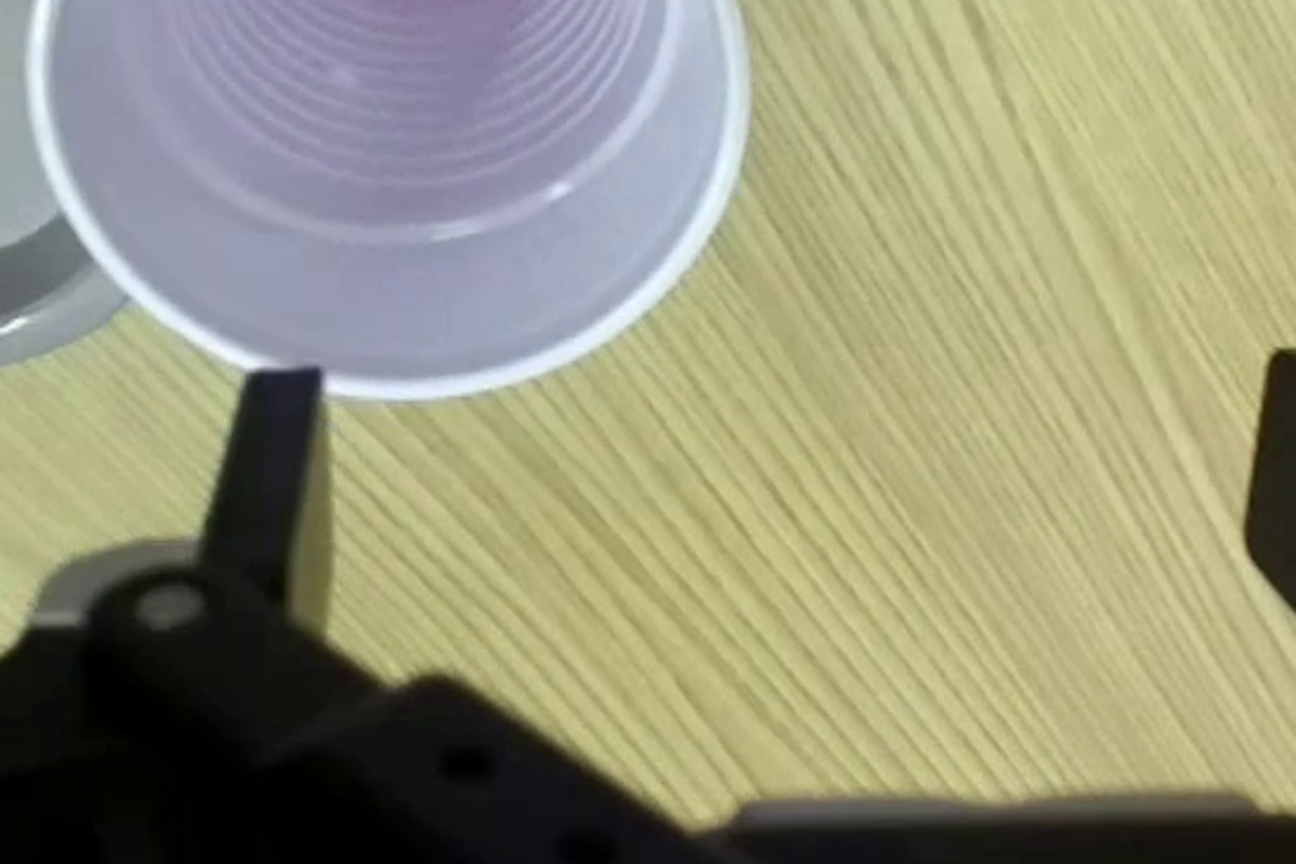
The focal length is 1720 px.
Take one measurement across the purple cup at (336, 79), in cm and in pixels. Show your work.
Actual size ≈ 9.1 cm
Endpoints: (31, 79), (749, 79)
Size in pixels = 749 − 31 = 718 px
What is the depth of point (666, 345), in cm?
38.6
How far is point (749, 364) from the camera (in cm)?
39.0
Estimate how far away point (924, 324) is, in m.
0.383
